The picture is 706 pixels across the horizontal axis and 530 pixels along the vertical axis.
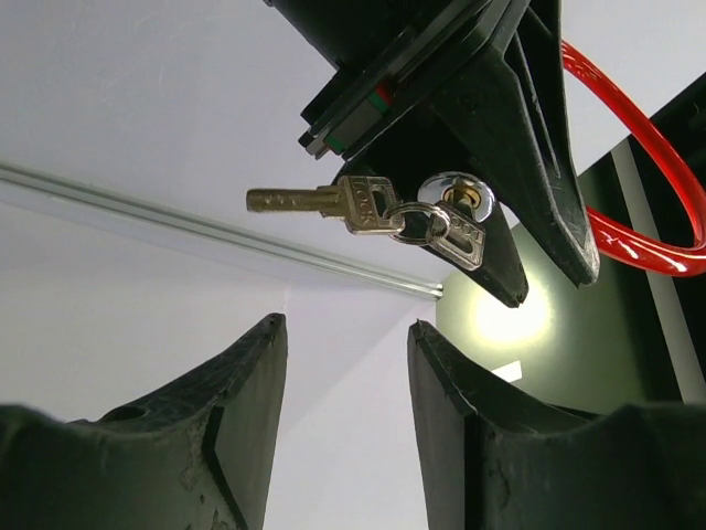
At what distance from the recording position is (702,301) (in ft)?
5.311

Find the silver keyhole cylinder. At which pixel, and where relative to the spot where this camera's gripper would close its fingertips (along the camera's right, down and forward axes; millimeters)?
[459,193], offset (36, -40, 0)

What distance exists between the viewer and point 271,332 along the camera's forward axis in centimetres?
11.9

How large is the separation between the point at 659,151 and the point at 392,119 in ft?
0.750

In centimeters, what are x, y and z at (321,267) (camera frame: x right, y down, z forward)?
(-6.7, 0.6, 101.4)

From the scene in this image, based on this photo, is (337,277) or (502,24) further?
(337,277)

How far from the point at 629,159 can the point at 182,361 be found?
1.915 metres

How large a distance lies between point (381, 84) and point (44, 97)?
748 mm

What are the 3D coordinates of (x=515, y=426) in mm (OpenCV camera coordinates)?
(22, 21, 63)

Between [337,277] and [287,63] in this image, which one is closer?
[287,63]

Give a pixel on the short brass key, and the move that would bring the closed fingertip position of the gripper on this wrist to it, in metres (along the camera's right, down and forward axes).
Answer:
(461, 240), offset (0.038, -0.025, 0.007)

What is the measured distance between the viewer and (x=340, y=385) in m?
0.918

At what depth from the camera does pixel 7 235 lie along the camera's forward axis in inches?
31.30

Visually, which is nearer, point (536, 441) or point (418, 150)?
point (536, 441)

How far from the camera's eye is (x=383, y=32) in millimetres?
145

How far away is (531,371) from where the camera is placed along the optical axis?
142.6 cm

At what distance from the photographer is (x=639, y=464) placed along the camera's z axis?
0.033 m

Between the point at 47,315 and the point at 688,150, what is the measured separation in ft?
6.981

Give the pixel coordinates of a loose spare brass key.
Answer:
(300, 200)

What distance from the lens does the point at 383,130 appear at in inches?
5.60
